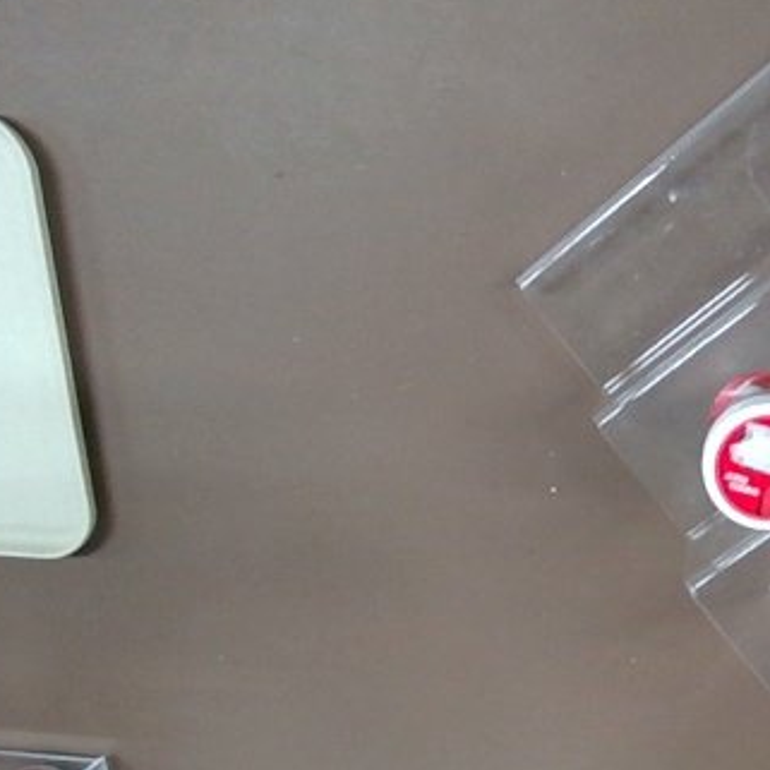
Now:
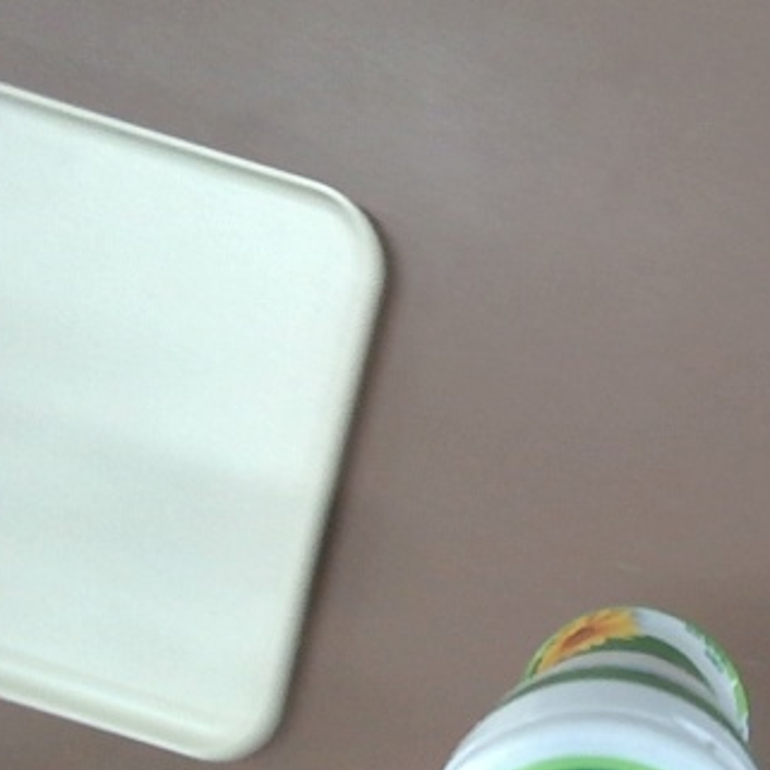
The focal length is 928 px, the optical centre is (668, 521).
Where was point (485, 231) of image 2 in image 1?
[96, 107]
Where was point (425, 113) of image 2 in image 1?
[15, 25]
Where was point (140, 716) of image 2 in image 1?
[7, 540]
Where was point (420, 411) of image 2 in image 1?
[106, 260]
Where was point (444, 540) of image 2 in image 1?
[160, 354]
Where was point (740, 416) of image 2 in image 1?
[327, 197]
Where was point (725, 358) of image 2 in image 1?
[301, 155]
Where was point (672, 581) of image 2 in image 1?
[327, 339]
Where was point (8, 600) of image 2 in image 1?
out of view
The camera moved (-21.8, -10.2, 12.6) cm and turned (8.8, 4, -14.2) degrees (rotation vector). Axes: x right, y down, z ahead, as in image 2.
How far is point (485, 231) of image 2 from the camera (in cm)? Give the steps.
Match in image 1: (96, 107)
Lens distortion: too large to triangulate
Depth ≈ 39.4 cm
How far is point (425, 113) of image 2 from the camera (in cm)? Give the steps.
Match in image 1: (15, 25)
Lens distortion: too large to triangulate
Depth ≈ 38.7 cm
